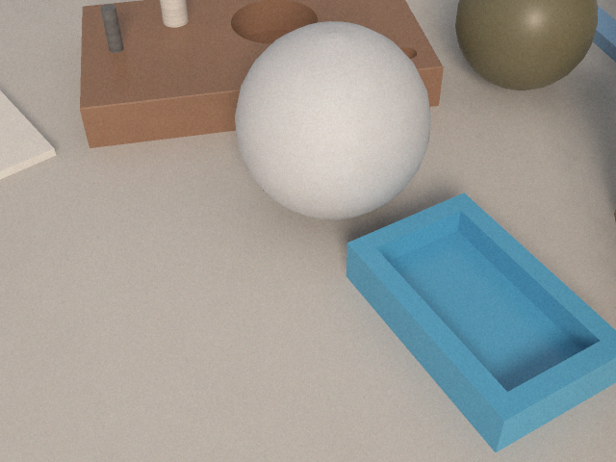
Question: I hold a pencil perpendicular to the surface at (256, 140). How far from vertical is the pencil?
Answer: ~77 deg

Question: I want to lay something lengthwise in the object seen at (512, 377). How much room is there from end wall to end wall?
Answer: ~6 centimetres

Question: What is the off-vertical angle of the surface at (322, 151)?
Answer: ~22 deg

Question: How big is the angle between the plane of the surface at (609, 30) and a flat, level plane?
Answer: ~0 deg

